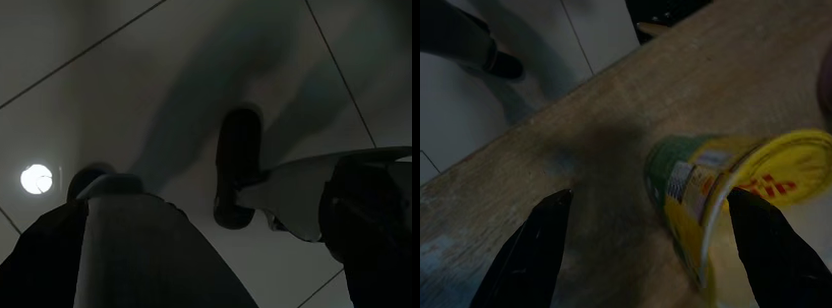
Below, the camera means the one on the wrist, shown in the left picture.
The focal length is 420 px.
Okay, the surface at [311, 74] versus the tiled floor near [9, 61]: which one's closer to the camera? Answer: tiled floor near [9, 61]
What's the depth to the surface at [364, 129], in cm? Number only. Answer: 69.2
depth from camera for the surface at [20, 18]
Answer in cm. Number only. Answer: 49.3
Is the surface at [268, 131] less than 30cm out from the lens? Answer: no
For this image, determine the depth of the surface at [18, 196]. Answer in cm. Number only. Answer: 52.5
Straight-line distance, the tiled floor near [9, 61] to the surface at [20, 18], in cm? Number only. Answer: 5.4
